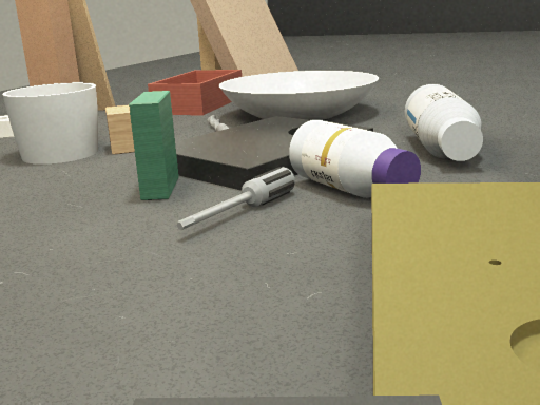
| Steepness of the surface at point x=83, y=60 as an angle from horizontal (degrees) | 74 |
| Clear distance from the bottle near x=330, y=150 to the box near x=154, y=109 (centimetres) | 8.6 |
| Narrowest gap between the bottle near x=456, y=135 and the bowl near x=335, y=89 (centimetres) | 7.5 |
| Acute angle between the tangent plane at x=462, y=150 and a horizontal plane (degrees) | 90 |
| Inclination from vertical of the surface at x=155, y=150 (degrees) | 0 |
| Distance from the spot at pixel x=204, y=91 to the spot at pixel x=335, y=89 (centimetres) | 15.8 |
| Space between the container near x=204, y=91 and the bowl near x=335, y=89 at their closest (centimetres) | 3.0 |
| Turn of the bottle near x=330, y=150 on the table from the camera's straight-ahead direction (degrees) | 32 |
